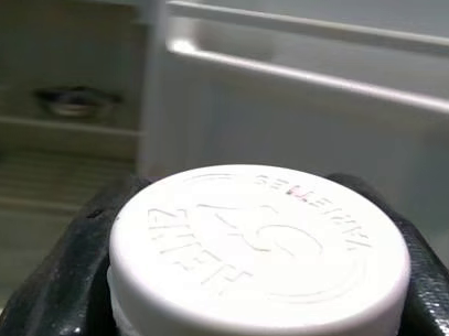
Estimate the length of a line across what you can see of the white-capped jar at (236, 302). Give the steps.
True size ≈ 3.8 cm
Opposite edges: (113, 302), (403, 302)
Apparent size = 403 - 113 = 290 px
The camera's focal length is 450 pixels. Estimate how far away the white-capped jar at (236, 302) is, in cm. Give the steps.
Distance = focal length * true size / apparent size = 450 * 3.8 / 290 = 5.9 cm
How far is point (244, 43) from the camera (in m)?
0.450
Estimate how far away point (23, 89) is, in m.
0.784
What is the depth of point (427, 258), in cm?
6.8
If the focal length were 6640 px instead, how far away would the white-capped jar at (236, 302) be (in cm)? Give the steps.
Distance = focal length * true size / apparent size = 6640 * 3.8 / 290 = 87.0 cm
